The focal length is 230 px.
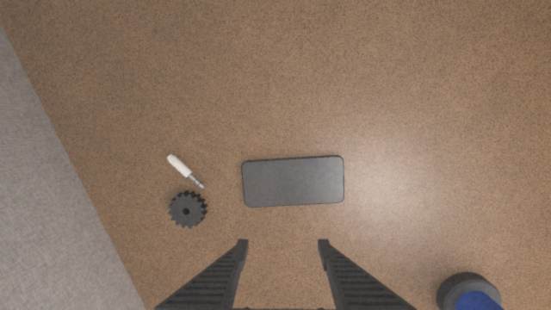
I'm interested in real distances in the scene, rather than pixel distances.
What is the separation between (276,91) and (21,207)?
0.701 meters

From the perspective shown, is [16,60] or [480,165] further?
[16,60]

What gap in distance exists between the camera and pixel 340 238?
362 mm

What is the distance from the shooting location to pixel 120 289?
0.731 m

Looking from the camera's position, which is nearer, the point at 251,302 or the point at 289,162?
the point at 289,162

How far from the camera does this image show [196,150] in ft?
1.124

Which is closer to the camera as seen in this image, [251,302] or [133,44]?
[133,44]

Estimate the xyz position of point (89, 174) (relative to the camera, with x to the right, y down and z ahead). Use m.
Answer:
(-0.290, 0.030, 0.353)

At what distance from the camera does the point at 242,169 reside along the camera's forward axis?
338mm

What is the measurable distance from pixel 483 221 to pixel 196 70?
0.491 meters

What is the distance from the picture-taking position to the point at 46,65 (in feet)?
1.070

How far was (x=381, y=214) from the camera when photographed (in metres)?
0.353

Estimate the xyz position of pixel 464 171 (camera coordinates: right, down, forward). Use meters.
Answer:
(0.283, 0.025, 0.339)

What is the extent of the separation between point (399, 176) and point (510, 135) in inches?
6.48

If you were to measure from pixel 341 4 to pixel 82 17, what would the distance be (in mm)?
357

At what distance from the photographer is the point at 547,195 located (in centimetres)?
34.2

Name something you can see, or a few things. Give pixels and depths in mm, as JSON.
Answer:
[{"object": "phone", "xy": [293, 181], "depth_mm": 339}, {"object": "gear", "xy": [183, 212], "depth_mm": 346}, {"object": "plug", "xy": [183, 170], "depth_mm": 336}]

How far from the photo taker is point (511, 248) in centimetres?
35.8
